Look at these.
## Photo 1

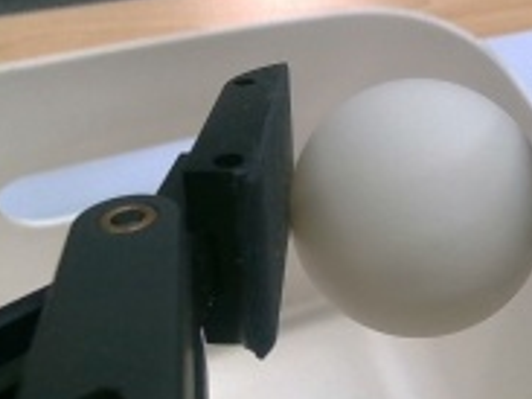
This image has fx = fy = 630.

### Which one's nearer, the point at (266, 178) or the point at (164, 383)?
point at (164, 383)

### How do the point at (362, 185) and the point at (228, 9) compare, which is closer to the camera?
point at (362, 185)

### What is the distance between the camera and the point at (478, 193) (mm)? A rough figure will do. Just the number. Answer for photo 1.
98

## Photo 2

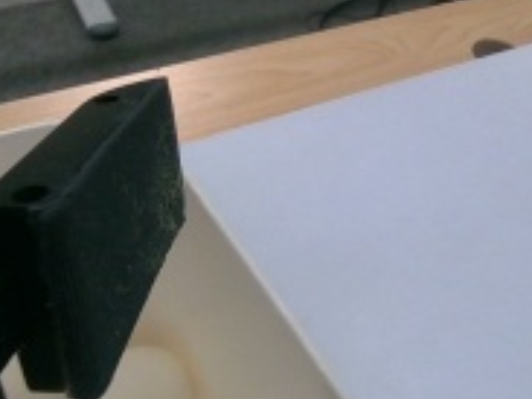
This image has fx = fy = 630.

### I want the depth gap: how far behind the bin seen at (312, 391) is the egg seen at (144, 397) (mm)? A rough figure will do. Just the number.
123

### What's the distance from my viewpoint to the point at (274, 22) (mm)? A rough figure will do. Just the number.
1704

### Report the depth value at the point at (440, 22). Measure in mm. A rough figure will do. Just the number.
570

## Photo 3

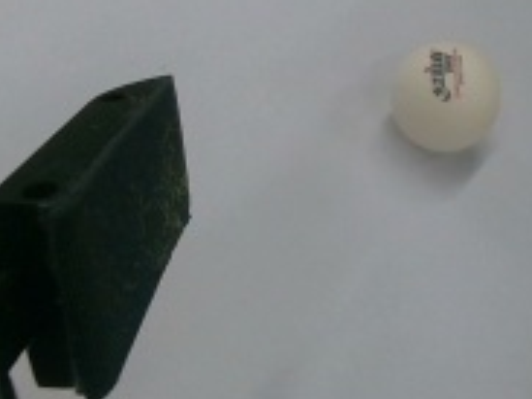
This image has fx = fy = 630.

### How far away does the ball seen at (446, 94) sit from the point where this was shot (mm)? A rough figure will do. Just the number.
205

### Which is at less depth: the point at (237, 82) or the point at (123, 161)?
point at (123, 161)

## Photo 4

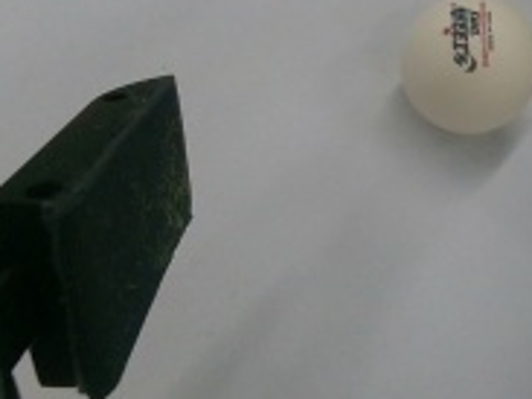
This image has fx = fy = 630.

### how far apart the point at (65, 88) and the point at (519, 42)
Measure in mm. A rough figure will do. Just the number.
127

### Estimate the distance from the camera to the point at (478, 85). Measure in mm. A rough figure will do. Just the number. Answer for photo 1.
156

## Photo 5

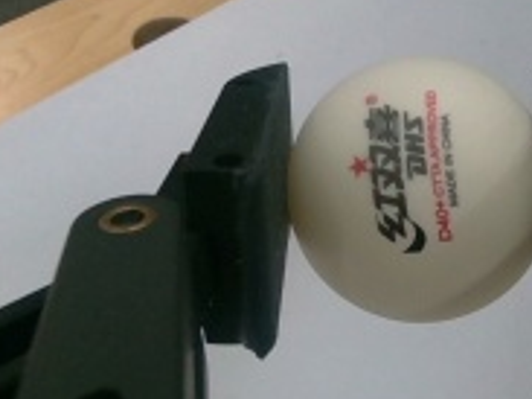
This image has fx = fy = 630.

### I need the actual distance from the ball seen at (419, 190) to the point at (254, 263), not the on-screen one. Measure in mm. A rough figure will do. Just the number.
28

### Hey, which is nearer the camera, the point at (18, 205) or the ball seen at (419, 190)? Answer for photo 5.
ball seen at (419, 190)

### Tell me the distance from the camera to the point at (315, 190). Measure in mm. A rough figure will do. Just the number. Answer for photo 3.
222

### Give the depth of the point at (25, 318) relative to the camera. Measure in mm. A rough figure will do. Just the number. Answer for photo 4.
80

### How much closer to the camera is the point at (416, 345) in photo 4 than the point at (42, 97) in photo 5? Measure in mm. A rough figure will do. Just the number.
254

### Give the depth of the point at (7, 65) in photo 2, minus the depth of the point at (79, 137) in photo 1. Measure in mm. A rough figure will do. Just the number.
1336

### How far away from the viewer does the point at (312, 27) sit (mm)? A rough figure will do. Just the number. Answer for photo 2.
1704

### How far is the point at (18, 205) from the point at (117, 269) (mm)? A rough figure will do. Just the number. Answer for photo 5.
277

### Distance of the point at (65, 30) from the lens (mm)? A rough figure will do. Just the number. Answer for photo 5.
454

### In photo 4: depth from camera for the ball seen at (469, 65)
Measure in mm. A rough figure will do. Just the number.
156

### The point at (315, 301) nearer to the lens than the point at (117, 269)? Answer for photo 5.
Nope.

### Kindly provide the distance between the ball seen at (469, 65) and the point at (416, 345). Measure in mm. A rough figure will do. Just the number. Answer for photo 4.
73

